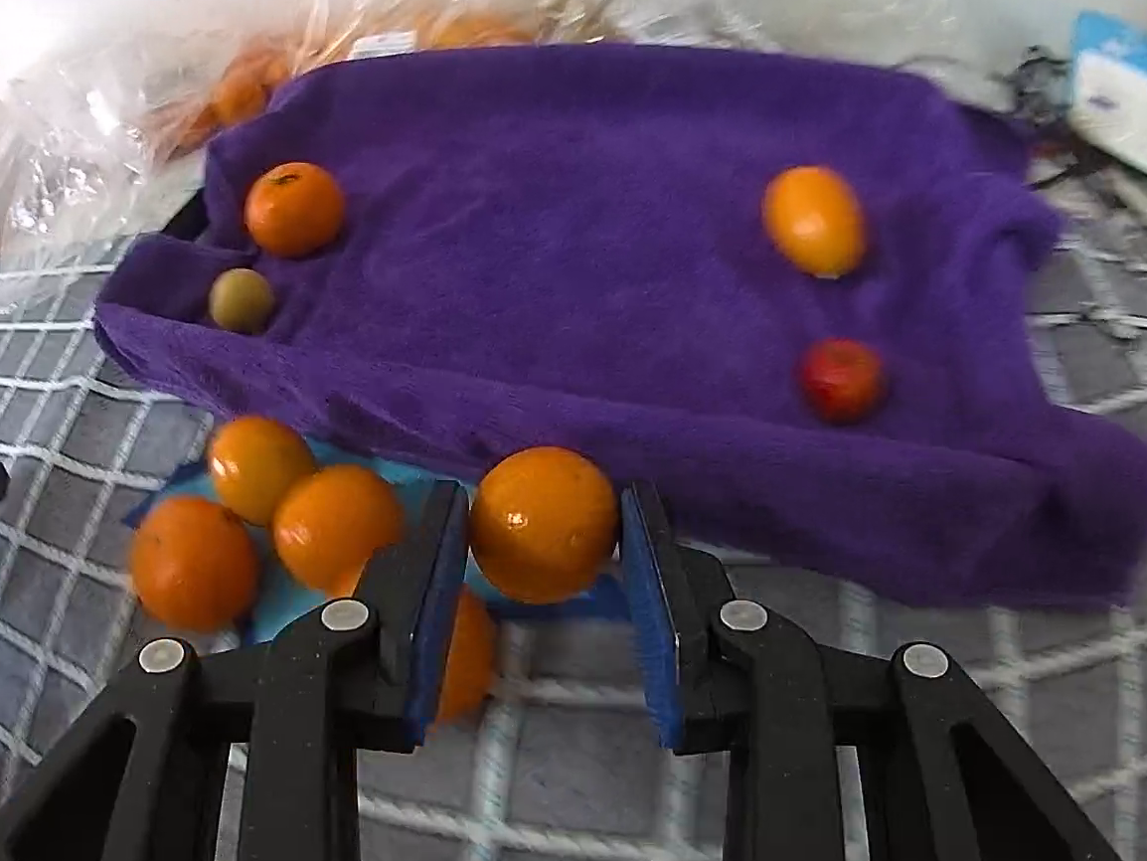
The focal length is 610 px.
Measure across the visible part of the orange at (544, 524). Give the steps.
Real span ≈ 3.0 cm
Opposite edges: (544, 447), (544, 603)
Span in the image = 603 - 447 = 156 px
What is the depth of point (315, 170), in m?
0.236
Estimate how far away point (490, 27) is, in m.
0.329
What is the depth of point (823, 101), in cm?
23.9
